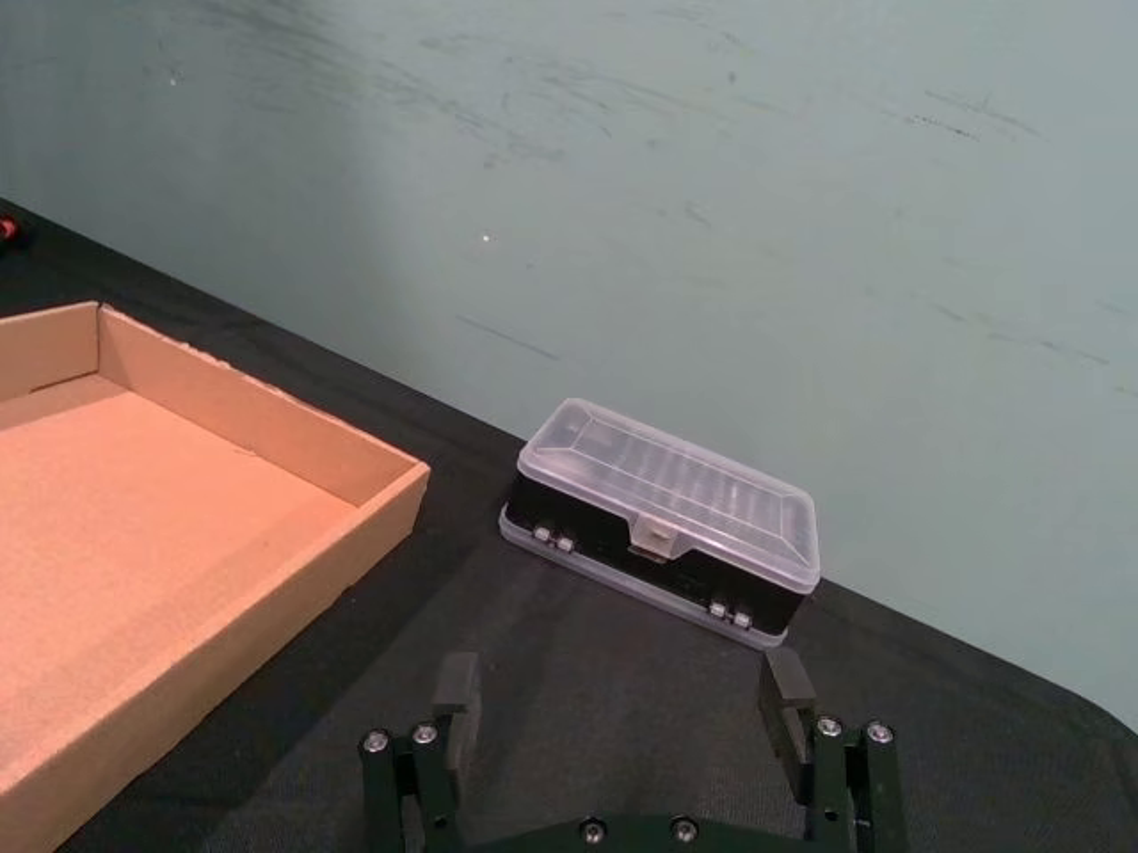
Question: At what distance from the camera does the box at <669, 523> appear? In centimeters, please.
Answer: 33.3 centimeters

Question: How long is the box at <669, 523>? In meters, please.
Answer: 0.151 meters

